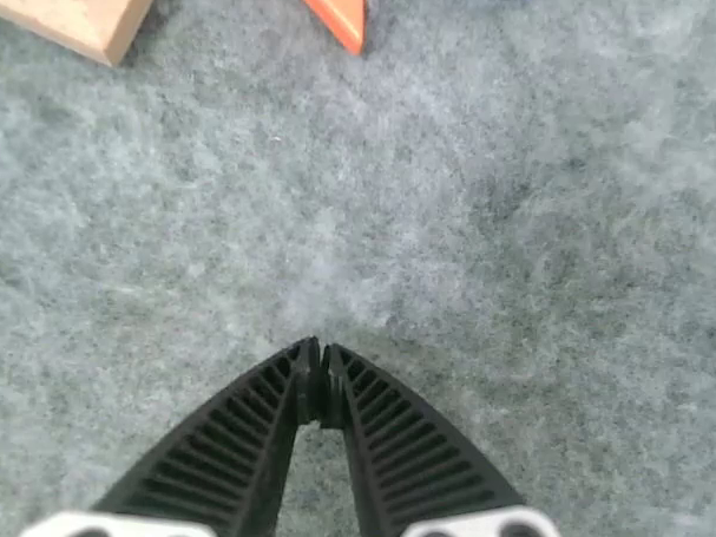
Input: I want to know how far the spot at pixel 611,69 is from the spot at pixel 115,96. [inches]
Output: Approx. 5.1 inches
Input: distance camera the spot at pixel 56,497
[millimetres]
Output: Approx. 121 millimetres
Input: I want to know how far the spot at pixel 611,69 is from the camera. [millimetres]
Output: Approx. 147 millimetres
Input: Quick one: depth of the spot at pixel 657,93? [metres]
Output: Approx. 0.148 metres
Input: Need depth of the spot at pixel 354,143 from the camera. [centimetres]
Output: Approx. 13.6 centimetres
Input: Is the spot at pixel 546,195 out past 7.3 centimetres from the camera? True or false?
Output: True
